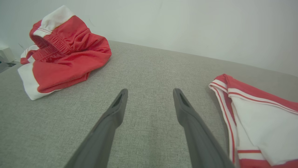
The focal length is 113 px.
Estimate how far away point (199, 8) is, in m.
0.47
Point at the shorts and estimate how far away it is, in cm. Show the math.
Pixel: (65, 53)
Edges: (38, 21), (77, 83)
Size in the image = √((77 - 38)² + (83 - 21)²) = 73 px
Actual size ≈ 12.7 cm
Depth = focal length × actual size / size in the image = 113 × 12.7 / 73 = 19.7 cm
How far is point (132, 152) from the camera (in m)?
0.14
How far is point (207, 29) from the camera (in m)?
0.51
